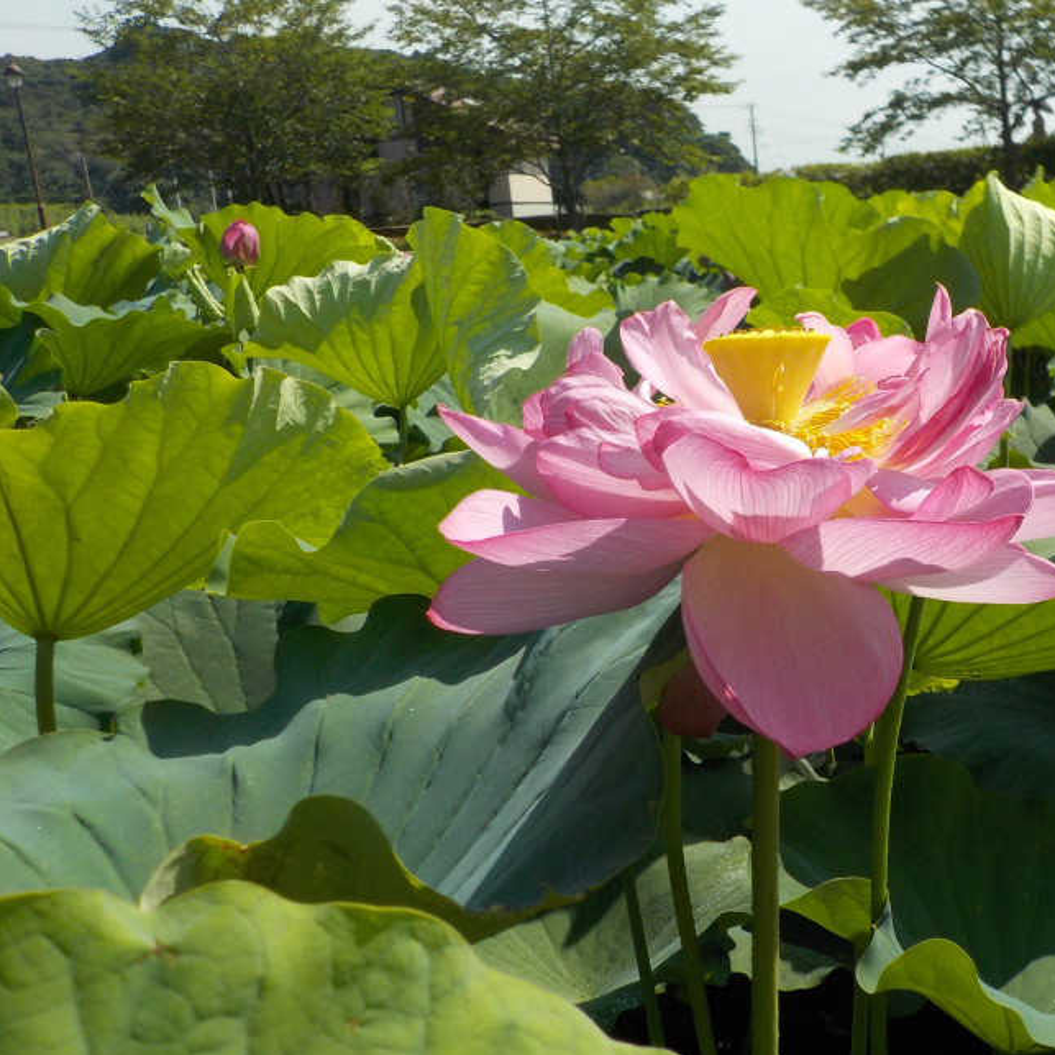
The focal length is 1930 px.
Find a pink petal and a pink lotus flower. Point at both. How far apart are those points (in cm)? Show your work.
Pink petal: pixel (594, 548), depth ≈ 59.5 cm
Pink lotus flower: pixel (767, 501), depth ≈ 57.6 cm
Gap in the image plane ≈ 5.5 cm
Depth gap = 59.5 - 57.6 = 1.9 cm
Distance = sqrt(gap in the image plane^2 + depth gap^2) = sqrt(5.5^2 + 1.9^2) = 5.8 cm
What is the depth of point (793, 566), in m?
0.603
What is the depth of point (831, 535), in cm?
58.0
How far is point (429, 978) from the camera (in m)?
0.474
